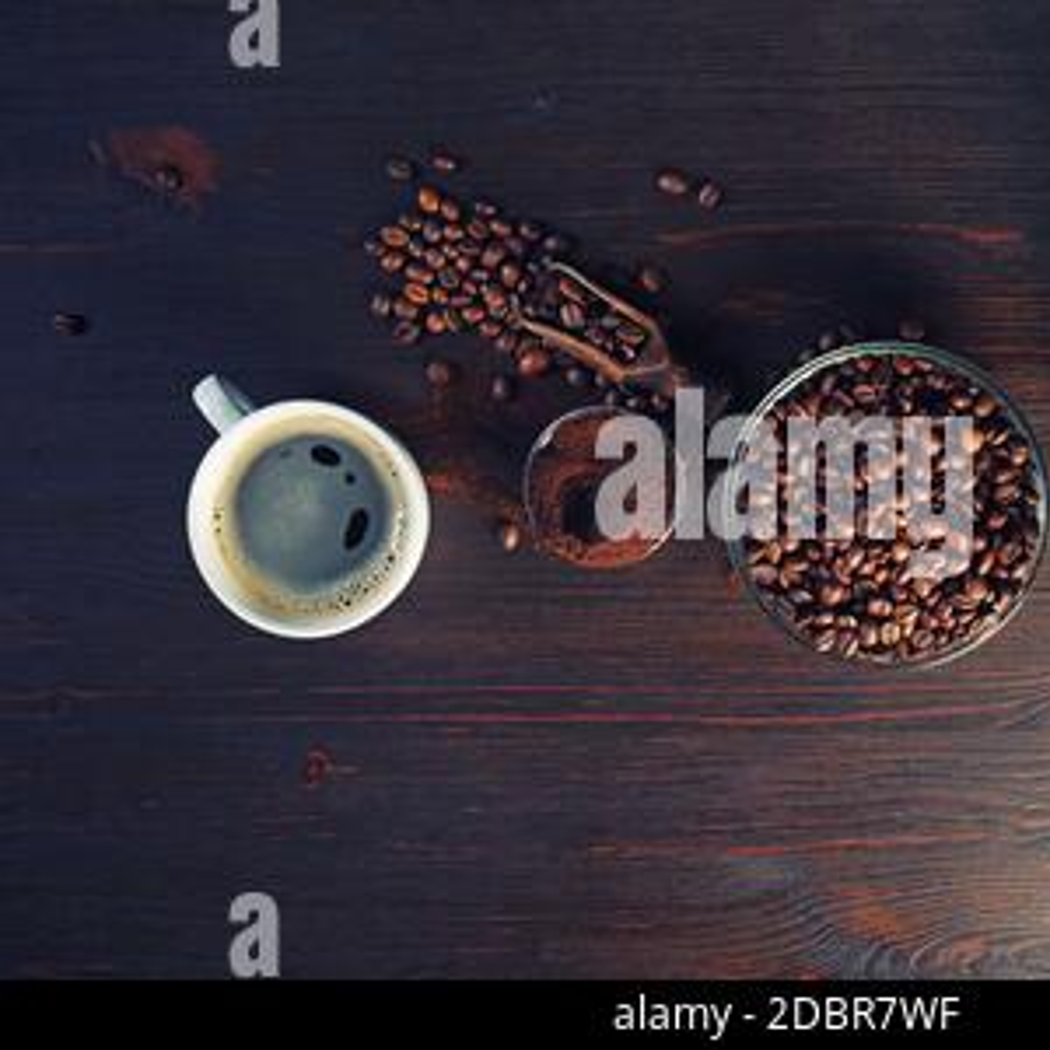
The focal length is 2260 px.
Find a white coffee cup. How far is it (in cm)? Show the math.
Position in the image: (302, 512)
Edges: (194, 390), (386, 607)
Apparent span = √((386 − 194)² + (607 − 390)²) = 290 px
Physical span ≈ 10.7 cm
Depth = focal length × physical span ÷ apparent span = 2260 × 10.7 ÷ 290 = 83.4 cm
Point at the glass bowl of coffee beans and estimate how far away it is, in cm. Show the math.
Position in the image: (887, 505)
Edges: (789, 376), (988, 638)
Apparent span = √((988 − 789)² + (638 − 376)²) = 329 px
Physical span ≈ 12.1 cm
Depth = focal length × physical span ÷ apparent span = 2260 × 12.1 ÷ 329 = 83.1 cm
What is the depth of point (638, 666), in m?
0.871
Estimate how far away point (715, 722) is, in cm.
87.2
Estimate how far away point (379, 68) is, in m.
0.866
